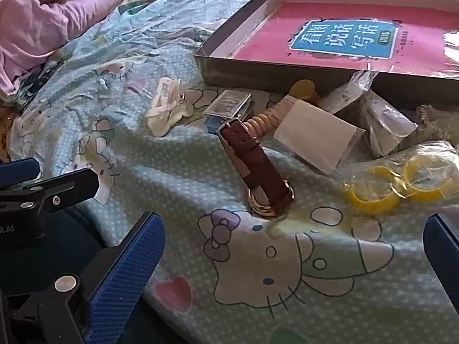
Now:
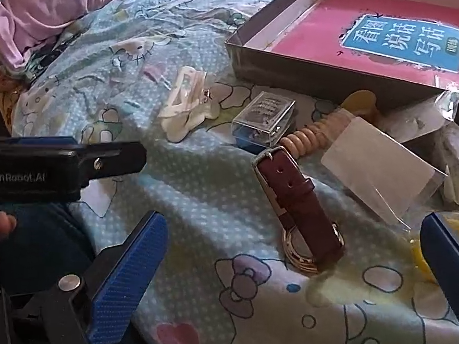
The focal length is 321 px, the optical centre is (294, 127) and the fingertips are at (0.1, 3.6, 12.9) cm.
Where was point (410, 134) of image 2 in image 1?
[338, 106]
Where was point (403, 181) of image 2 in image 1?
[336, 142]
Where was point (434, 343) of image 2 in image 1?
[370, 258]
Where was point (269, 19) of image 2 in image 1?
[229, 33]
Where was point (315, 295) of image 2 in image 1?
[273, 230]
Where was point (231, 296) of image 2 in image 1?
[212, 245]
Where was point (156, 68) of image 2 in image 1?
[138, 82]
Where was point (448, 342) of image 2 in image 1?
[381, 257]
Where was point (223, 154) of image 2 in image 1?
[198, 140]
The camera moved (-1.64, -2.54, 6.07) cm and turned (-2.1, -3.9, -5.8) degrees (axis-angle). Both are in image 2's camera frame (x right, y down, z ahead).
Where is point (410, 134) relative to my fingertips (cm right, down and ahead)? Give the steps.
Match in image 1: (338, 106)
Lens distortion: too large to triangulate
Depth ≈ 18.7 cm
Right of the camera ≈ 7.1 cm
Down from the camera ≈ 0.4 cm
Offset = (right, down, depth) − fingertips = (7.1, 0.4, 18.7) − (0.1, 3.6, 12.9) = (7.0, -3.2, 5.8) cm
Between the fingers? no
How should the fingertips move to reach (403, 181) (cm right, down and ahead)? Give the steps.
Match in image 1: (336, 142)
Lens distortion: too large to triangulate
Depth ≈ 16.8 cm
Right of the camera ≈ 6.0 cm
Down from the camera ≈ 3.0 cm
Offset = (right, down, depth) − fingertips = (6.0, 3.0, 16.8) − (0.1, 3.6, 12.9) = (5.9, -0.6, 3.9) cm
Between the fingers? no
